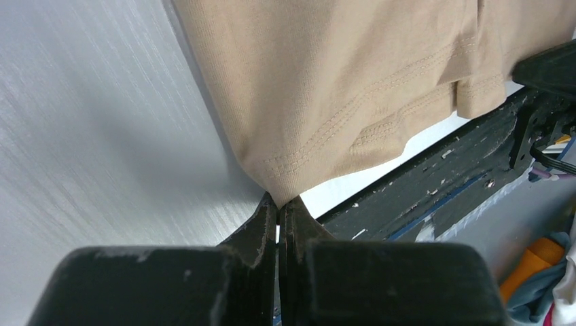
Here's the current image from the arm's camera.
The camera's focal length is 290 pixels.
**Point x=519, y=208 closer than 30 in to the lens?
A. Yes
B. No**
A. Yes

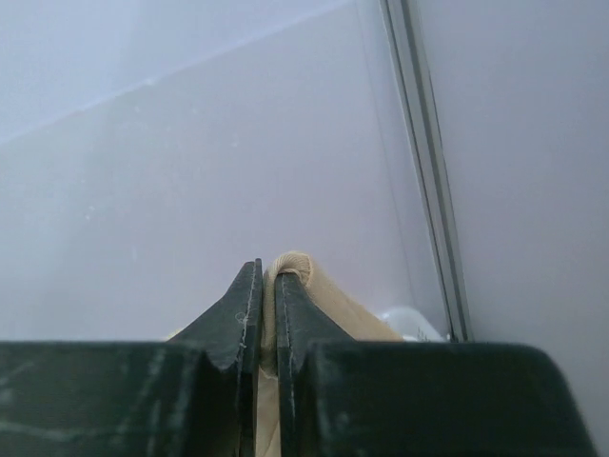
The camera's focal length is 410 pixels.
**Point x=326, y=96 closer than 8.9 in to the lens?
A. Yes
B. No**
B. No

